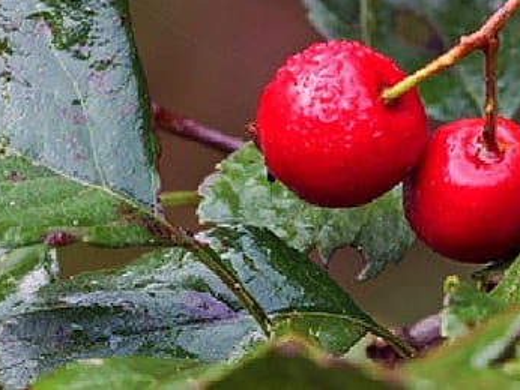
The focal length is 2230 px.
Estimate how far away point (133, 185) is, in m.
0.141
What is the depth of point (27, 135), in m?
0.138
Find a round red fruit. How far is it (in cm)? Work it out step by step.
Location: (338, 125)
Endpoints: (268, 83), (411, 168)
Size in the image = √((411 - 268)² + (168 - 83)²) = 166 px
Actual size ≈ 1.1 cm
Depth = focal length · actual size / size in the image = 2230 · 1.1 / 166 = 14.8 cm
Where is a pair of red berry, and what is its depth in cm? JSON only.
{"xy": [393, 149], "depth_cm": 14.4}
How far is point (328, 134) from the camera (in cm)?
14.2
